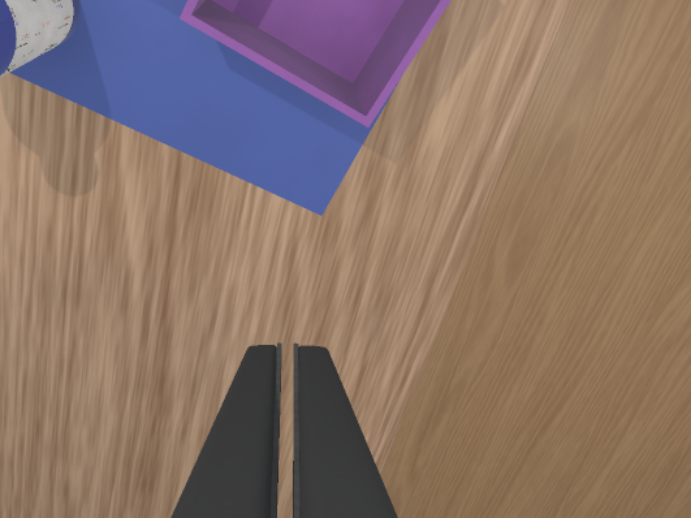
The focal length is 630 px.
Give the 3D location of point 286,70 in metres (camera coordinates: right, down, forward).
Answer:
(-0.033, -0.105, 0.347)

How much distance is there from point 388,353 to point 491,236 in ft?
2.32

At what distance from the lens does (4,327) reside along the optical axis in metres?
0.51

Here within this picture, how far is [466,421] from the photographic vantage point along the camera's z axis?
56.12 inches

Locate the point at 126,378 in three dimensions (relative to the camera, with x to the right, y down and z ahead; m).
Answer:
(-0.192, 0.105, 0.543)

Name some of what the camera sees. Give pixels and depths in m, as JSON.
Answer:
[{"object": "bin", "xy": [331, 4], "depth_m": 0.409}]

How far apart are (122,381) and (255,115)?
0.27 meters

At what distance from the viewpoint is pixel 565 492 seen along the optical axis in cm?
155.5

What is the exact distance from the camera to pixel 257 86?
0.43 metres

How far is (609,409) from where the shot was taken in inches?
56.64

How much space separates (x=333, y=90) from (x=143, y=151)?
15.9cm

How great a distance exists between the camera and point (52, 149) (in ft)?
1.45

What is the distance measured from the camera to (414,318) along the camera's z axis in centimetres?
53.7

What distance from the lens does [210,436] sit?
0.08 meters

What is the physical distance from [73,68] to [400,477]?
4.231 feet
